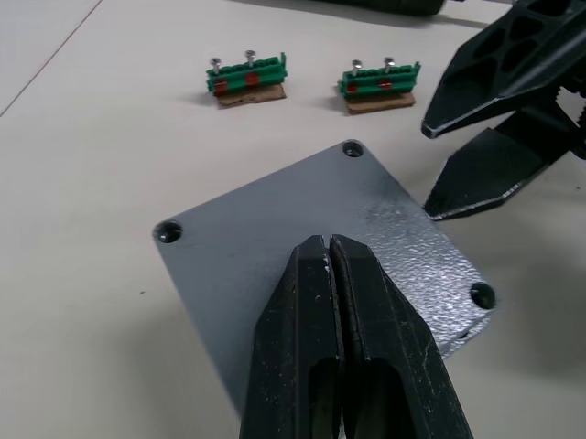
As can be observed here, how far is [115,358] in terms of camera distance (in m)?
0.139

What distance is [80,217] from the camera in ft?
0.570

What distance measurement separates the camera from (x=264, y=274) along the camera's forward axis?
102mm

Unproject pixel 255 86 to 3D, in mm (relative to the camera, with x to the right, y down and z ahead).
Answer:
(-23, -80, 218)

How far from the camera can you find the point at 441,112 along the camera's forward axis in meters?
0.111

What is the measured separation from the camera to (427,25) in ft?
0.884

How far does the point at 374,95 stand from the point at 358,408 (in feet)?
0.644

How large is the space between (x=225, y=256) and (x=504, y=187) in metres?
0.096

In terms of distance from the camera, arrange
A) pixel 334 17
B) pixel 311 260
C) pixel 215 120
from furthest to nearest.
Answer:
pixel 334 17 → pixel 215 120 → pixel 311 260

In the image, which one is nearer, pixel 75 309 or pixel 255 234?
pixel 255 234

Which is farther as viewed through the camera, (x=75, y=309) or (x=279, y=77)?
(x=279, y=77)

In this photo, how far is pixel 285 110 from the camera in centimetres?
22.0

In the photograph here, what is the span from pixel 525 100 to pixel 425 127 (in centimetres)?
2.8

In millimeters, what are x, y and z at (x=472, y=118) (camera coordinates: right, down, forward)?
(52, -30, 105)

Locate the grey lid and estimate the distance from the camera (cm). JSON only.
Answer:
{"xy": [266, 238], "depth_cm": 10.8}

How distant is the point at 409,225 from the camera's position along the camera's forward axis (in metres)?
0.113

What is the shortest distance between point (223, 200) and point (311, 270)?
0.169ft

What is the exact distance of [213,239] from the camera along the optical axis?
0.353 ft
